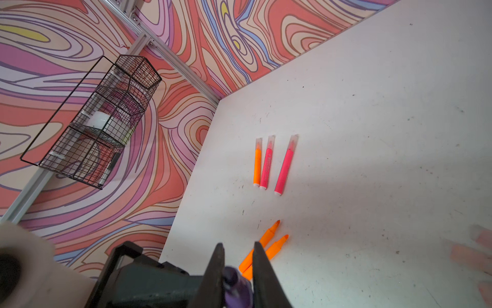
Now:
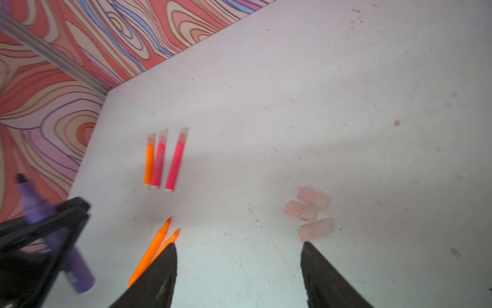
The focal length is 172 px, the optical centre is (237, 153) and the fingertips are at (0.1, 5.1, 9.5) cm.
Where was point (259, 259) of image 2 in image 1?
[400, 300]
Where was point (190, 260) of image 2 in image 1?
[301, 268]
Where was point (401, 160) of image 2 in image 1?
out of view
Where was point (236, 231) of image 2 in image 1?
[362, 256]
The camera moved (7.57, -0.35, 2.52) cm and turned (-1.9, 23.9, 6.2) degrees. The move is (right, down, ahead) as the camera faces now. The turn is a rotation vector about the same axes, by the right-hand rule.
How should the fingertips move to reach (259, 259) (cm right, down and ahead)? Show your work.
Match in image 1: (400, 300)
Lens distortion: small
Corrected for the turn = (400, 300) rotated by (1.9, -23.9, -6.2) degrees = (306, 247)
Parallax in x = 306 − 259 = 47 px
Pixels from centre = 306 − 237 = 69 px
Depth = (focal length × move right − pixels from centre × move ahead) / parallax = (172 × 7.57 − 69 × 2.52) / 47 = (1302.04 − 173.88) / 47 = 1128.16 / 47 = 24.0 cm
Right of the camera ≈ 3.0 cm
Down from the camera ≈ 13.7 cm
From the fingertips = (right, down, depth) − fingertips = (3.0, 13.7, 24.0) − (0.1, 5.1, 9.5) = (2.9, 8.6, 14.5) cm
Between the fingers? no
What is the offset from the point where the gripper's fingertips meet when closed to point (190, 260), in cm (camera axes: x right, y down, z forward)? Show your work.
Match in image 1: (301, 268)
Lens distortion: small
Corrected for the turn = (301, 268) rotated by (1.9, -23.9, -6.2) degrees = (237, 249)
Parallax in x = 237 − 190 = 47 px
Pixels from centre = 237 − 237 = 0 px
Depth = (focal length × move right − pixels from centre × move ahead) / parallax = (172 × 7.57 − 0 × 2.52) / 47 = (1302.04 − 0) / 47 = 1302.04 / 47 = 27.7 cm
Right of the camera ≈ -7.7 cm
Down from the camera ≈ 16.0 cm
From the fingertips = (right, down, depth) − fingertips = (-7.7, 16.0, 27.7) − (0.1, 5.1, 9.5) = (-7.8, 10.9, 18.2) cm
Between the fingers? no
